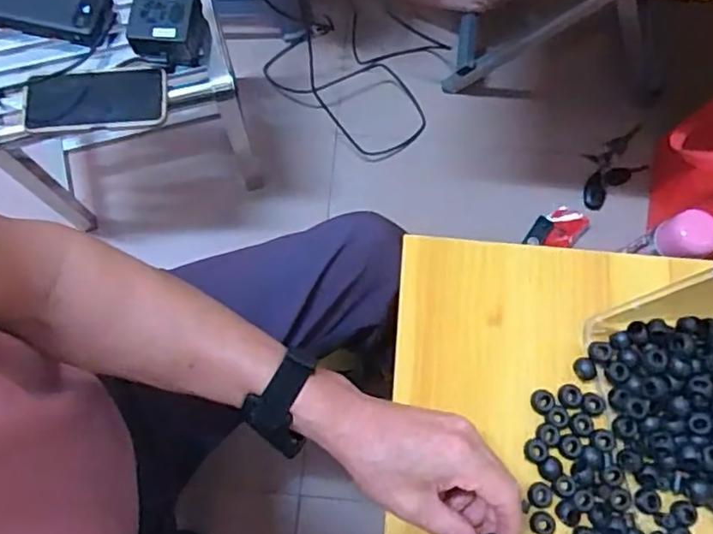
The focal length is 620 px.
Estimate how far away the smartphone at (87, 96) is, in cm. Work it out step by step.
Opposite edges: (24, 101), (167, 98)
Actual span parallel to the image plane ≈ 17.1 cm
Span in pixels = √((167 - 24)² + (101 - 98)²) = 143 px
Distance from the camera = focal length · actual span / span in pixels = 620 · 17.1 / 143 = 74.1 cm
